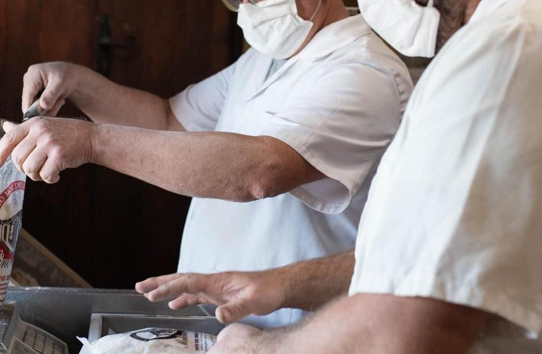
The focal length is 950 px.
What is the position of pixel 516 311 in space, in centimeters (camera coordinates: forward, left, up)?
(81, -21, -11)

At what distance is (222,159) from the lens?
150 centimetres

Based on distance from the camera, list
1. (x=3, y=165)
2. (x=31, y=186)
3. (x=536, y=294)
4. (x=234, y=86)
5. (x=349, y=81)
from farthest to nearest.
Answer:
(x=31, y=186) → (x=234, y=86) → (x=349, y=81) → (x=3, y=165) → (x=536, y=294)

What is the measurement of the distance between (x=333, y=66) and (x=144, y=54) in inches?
57.4

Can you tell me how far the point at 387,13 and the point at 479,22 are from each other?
0.27 m

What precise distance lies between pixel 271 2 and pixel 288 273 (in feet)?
2.04

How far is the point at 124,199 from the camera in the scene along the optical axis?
3.11 m

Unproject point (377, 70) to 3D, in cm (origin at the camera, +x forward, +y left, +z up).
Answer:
(170, -19, 19)

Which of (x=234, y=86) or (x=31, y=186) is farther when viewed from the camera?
(x=31, y=186)

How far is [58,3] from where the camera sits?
3.02m

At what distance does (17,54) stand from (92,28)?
0.83ft

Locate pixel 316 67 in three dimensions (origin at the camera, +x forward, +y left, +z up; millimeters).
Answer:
(1763, -85, 203)

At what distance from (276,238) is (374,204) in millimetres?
832

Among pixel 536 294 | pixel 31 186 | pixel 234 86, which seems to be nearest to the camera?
pixel 536 294

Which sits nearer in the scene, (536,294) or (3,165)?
(536,294)

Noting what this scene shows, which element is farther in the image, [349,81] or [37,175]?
[349,81]

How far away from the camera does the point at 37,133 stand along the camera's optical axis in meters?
1.32

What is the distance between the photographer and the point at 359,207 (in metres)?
1.75

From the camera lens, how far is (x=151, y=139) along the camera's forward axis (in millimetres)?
1486

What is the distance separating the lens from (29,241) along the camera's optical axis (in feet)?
7.44

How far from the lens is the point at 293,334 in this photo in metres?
0.99

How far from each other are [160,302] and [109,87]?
2.30ft

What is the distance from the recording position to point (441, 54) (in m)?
0.93
